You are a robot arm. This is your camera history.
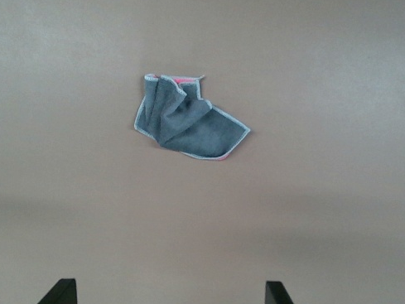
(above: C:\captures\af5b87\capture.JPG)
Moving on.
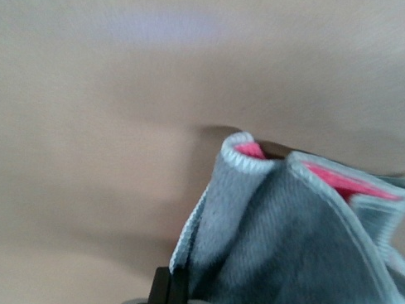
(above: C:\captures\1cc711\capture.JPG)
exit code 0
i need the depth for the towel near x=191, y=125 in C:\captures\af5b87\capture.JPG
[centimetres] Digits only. 55.4
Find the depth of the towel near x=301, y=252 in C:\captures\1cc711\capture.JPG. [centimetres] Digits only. 14.7
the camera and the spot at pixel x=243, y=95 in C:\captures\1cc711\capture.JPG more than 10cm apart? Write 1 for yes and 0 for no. 1
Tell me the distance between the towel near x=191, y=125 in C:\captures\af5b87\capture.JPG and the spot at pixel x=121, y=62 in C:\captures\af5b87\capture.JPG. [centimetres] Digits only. 16.2
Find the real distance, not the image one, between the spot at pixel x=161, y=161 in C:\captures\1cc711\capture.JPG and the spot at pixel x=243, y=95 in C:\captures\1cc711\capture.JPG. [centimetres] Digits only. 5.0
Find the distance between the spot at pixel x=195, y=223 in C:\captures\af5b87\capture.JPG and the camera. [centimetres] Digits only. 59.7
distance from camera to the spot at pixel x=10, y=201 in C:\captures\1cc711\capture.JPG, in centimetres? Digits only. 16.9
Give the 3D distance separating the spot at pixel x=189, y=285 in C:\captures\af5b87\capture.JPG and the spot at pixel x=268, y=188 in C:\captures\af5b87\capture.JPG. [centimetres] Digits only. 24.6
